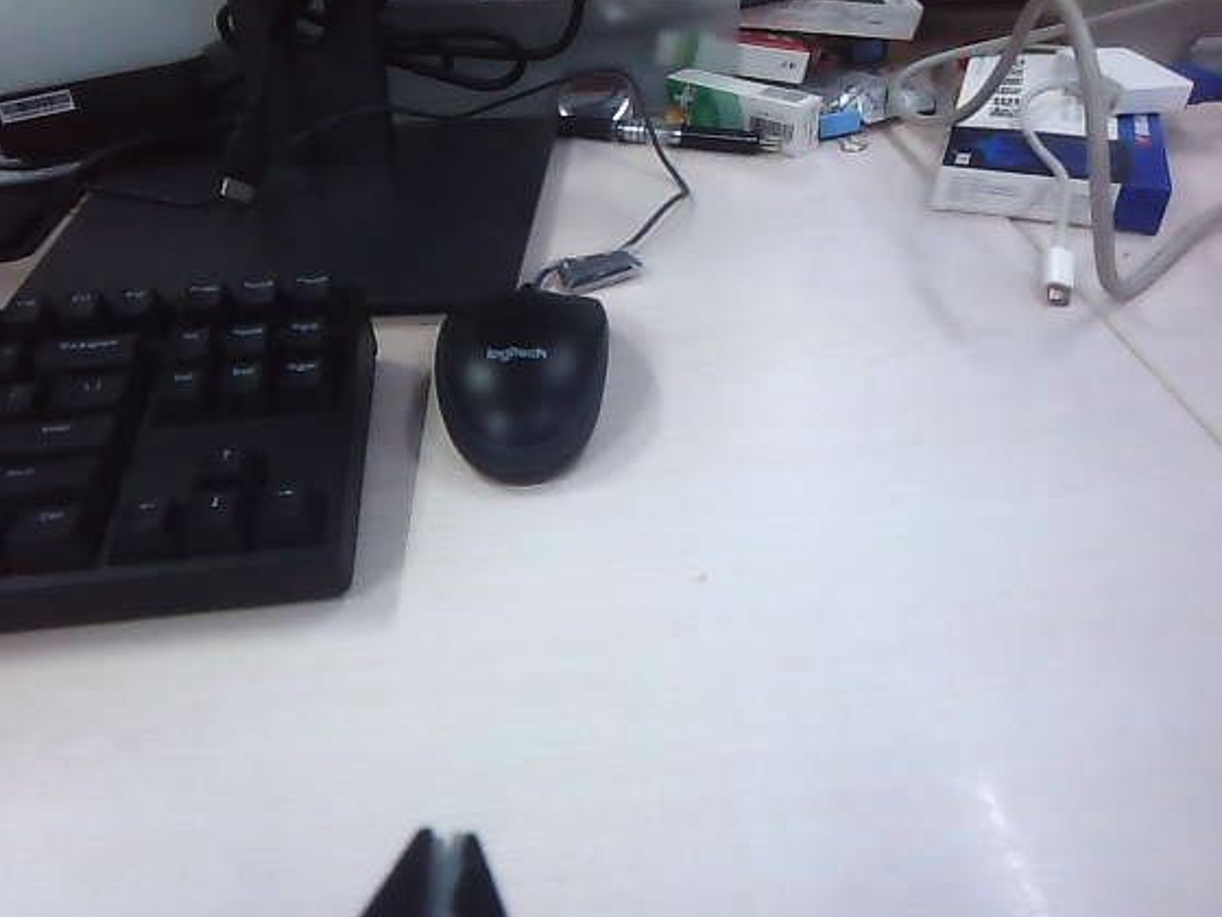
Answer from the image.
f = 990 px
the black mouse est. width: 2.3 inches
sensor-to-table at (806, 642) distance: 10.6 inches
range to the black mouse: 12.8 inches
